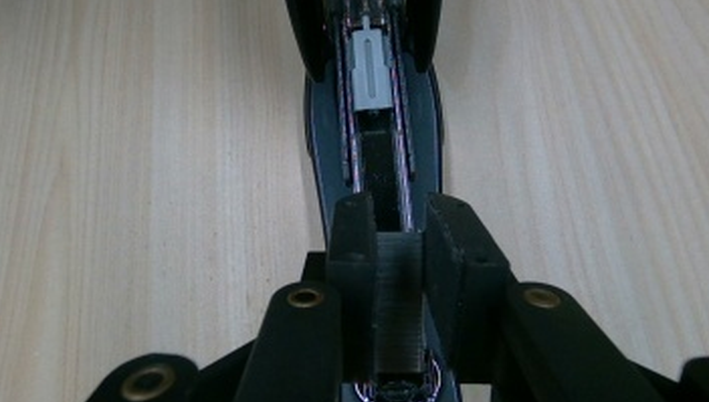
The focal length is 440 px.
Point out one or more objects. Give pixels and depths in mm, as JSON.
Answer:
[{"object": "white pusher", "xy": [368, 71], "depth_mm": 141}, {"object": "open magazine channel", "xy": [378, 162], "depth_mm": 138}]

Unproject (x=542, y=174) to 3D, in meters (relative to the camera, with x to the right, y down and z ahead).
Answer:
(0.074, -0.010, 0.171)

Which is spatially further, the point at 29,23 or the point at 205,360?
the point at 29,23

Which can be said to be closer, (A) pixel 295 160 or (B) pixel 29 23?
(A) pixel 295 160

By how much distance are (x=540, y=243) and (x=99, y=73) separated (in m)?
0.201

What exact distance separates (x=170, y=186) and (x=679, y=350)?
20.1 centimetres

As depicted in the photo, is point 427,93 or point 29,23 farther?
point 29,23

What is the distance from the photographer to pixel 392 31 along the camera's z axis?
5.71 inches

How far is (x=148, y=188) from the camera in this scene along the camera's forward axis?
7.13 inches

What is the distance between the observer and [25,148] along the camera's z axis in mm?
190

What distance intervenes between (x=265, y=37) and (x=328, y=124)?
0.202 ft

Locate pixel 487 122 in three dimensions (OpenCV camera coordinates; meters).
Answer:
(0.055, -0.032, 0.179)

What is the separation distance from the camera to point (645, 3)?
0.188 meters

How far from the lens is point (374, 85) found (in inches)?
5.50

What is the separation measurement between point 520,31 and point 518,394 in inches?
6.59

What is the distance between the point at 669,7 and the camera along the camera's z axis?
7.37 inches

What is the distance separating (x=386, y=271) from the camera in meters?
0.101

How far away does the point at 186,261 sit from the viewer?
0.565ft
